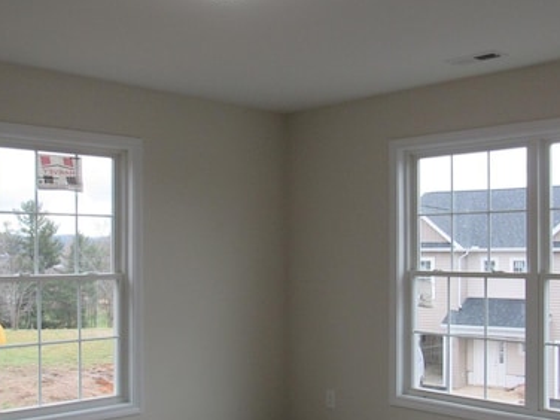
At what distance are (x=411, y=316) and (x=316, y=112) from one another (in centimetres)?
164

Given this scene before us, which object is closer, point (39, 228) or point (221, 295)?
point (39, 228)

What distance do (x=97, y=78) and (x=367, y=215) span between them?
1.96 meters

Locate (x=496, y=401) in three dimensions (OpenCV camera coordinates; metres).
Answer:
(1.30, 1.15, 4.21)

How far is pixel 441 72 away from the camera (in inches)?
166

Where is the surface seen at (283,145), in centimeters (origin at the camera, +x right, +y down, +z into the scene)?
(3, -49, 545)

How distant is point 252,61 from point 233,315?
6.20 ft

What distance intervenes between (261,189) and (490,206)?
5.61ft

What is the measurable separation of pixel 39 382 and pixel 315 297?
6.66 ft

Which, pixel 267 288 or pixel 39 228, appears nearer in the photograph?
pixel 39 228

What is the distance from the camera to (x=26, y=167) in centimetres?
412

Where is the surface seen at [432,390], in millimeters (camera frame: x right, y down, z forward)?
(984, 1167, 4532)

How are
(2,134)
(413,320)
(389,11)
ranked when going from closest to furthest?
1. (389,11)
2. (2,134)
3. (413,320)

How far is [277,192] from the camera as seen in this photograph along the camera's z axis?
17.7 ft

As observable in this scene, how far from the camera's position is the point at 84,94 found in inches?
170

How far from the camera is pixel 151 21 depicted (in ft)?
10.9

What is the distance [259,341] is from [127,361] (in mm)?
1110

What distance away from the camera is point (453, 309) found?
176 inches

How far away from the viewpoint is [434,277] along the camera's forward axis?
15.1ft

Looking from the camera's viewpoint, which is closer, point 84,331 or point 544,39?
point 544,39

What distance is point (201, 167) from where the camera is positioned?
4914mm

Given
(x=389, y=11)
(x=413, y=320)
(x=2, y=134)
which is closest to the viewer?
(x=389, y=11)

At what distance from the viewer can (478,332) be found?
4.33 meters
